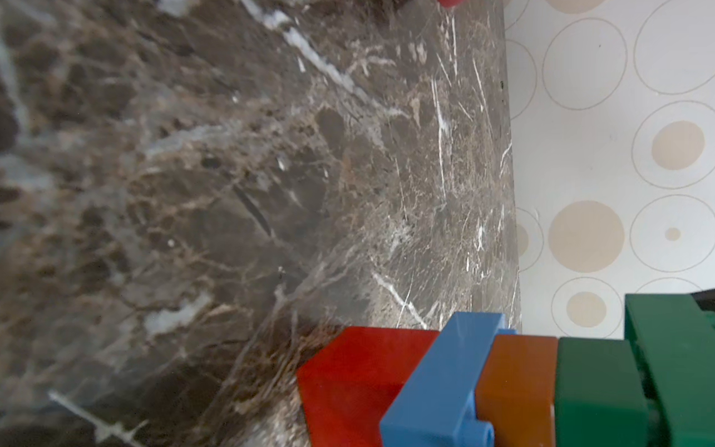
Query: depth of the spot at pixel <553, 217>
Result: The camera is 54.1 centimeters from the spot at pixel <553, 217>.
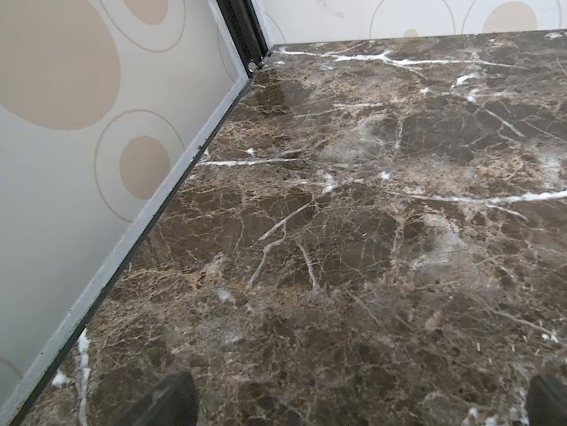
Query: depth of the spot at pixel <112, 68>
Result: The camera is 33.6 centimeters from the spot at pixel <112, 68>.
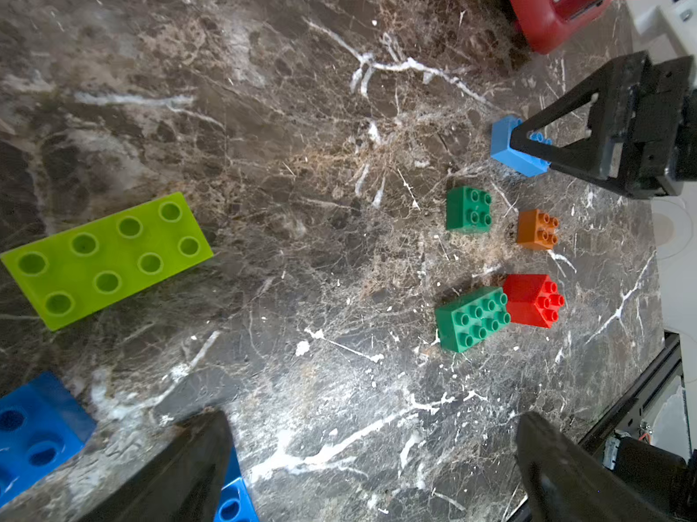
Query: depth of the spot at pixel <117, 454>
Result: The camera is 14.6 centimeters from the spot at pixel <117, 454>.
